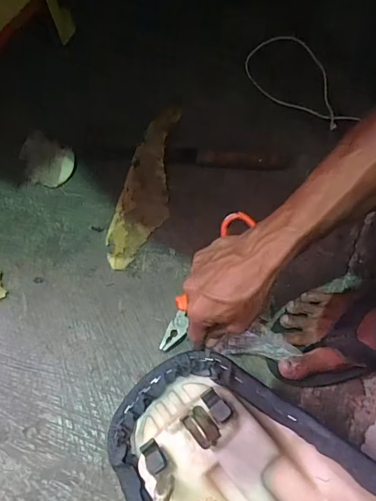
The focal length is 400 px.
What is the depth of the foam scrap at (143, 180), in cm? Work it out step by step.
Endpoints: (176, 109), (121, 271)
True size ~ 27.5 cm
Size in pixels = sqrt((176 - 121)**2 + (271 - 109)**2) = 171 px
Distance = focal length * true size / size in pixels = 400 * 27.5 / 171 = 64.3 cm
